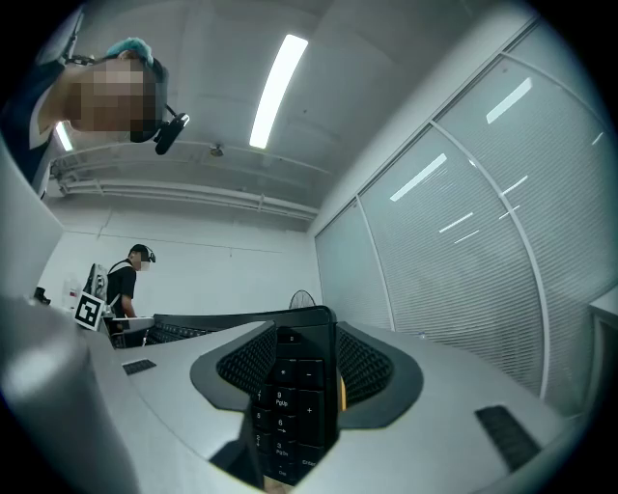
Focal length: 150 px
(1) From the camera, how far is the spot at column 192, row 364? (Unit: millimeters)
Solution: It's 42 mm away.
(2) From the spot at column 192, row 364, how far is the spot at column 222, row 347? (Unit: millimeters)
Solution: The distance is about 18 mm.
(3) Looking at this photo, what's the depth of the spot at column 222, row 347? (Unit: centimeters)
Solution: I'd say 6.0 cm.
